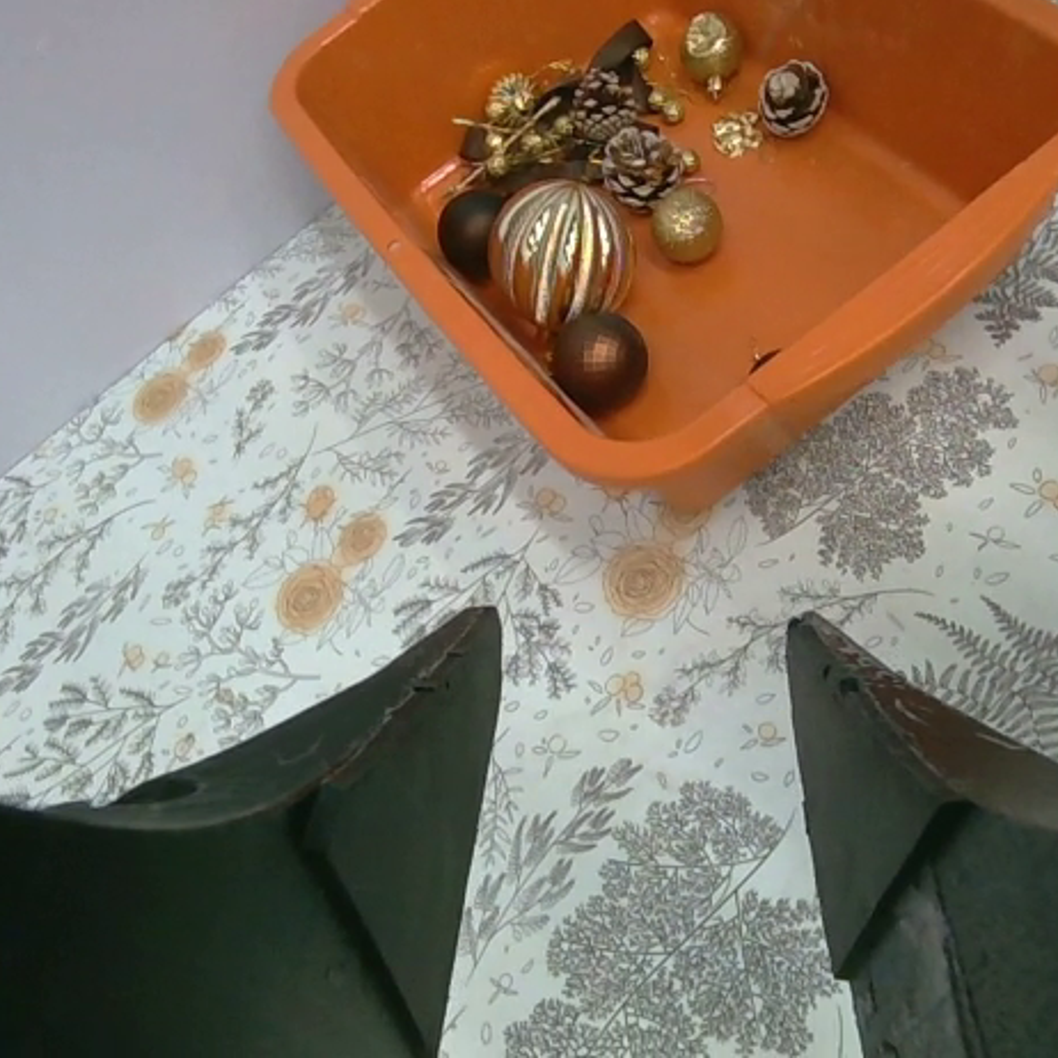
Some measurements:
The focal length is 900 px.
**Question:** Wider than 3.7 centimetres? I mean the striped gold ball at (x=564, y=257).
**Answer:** yes

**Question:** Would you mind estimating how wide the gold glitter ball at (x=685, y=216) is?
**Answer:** 3.8 centimetres

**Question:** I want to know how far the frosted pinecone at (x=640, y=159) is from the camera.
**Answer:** 48.5 centimetres

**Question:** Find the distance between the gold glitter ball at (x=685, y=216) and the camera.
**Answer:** 46.3 centimetres

